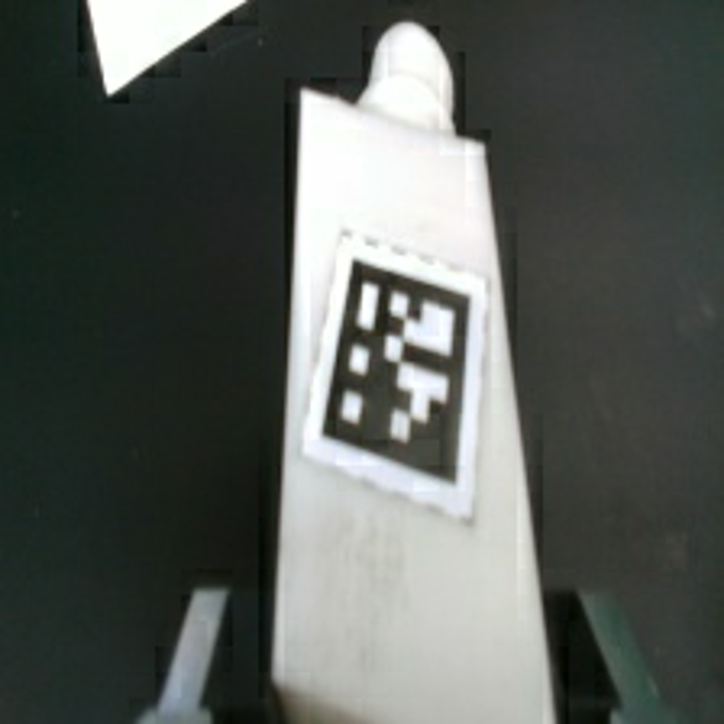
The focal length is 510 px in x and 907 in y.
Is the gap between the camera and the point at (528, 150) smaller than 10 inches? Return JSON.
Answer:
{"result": true}
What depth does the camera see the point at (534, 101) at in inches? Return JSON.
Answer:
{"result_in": 8.1}
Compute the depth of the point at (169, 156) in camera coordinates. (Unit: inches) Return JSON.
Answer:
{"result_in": 8.1}
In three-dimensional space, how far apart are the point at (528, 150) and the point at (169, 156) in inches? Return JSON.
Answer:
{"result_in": 5.6}
